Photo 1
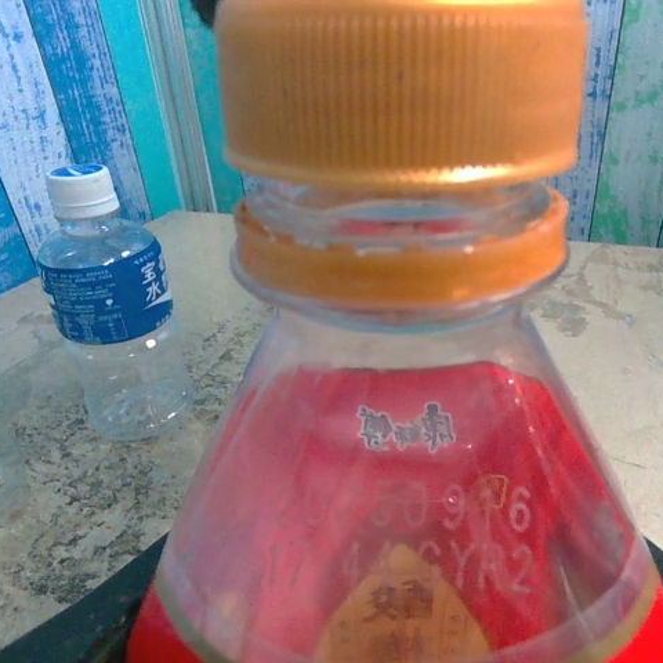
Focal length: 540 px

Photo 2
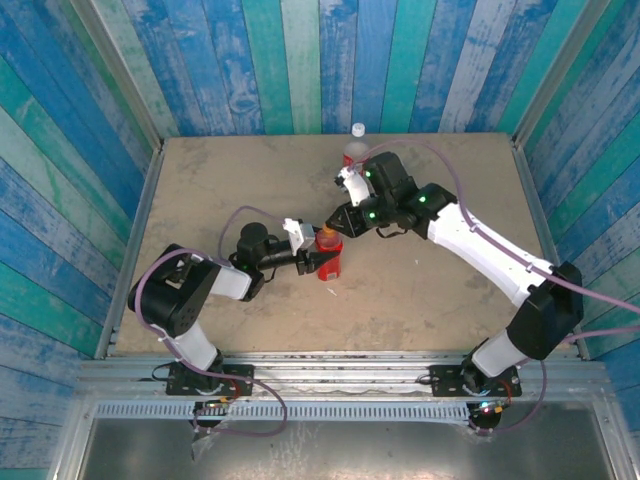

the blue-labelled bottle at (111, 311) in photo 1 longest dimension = 16 cm.
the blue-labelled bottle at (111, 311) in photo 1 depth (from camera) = 29 cm.
